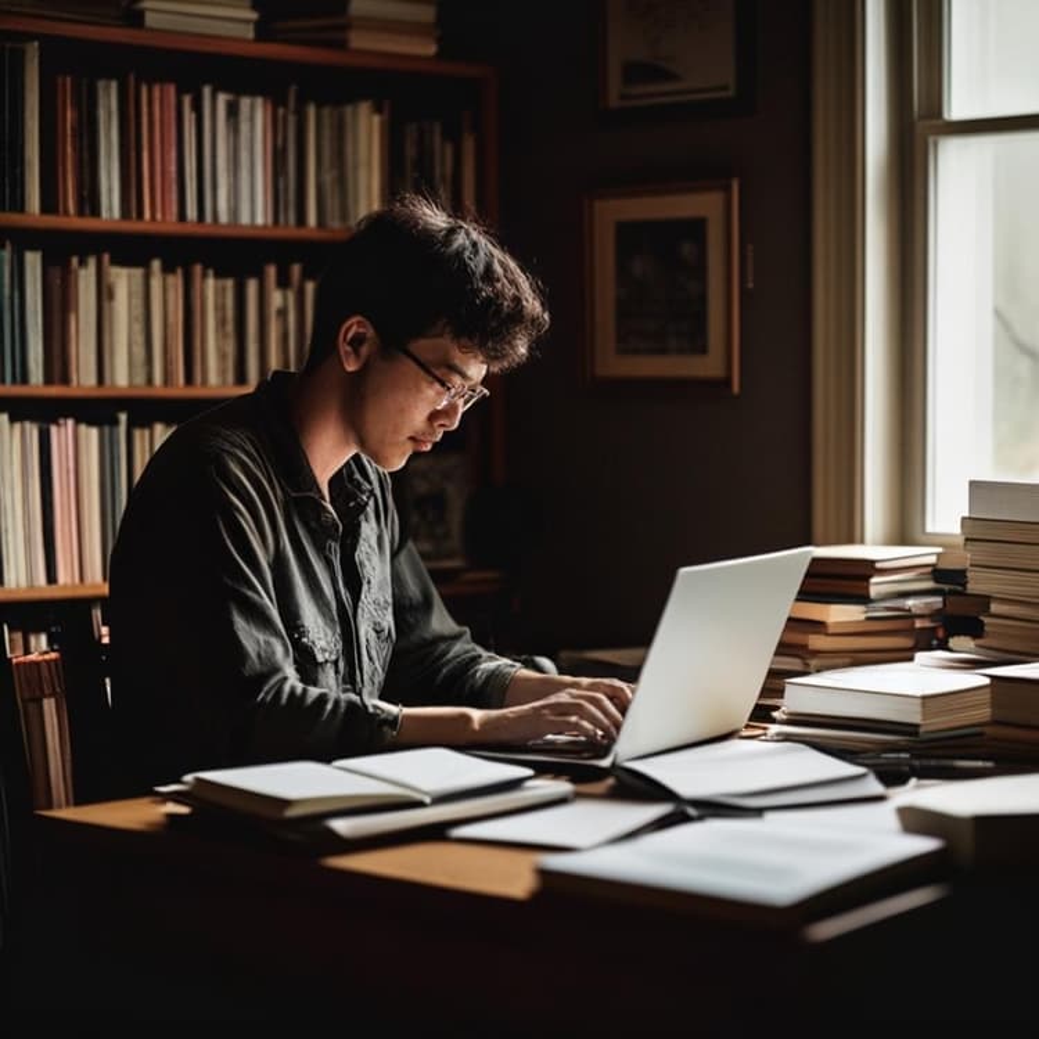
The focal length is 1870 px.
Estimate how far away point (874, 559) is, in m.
2.96
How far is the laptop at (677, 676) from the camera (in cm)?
218.2
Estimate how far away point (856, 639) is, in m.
2.89
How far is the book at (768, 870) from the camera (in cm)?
158.4
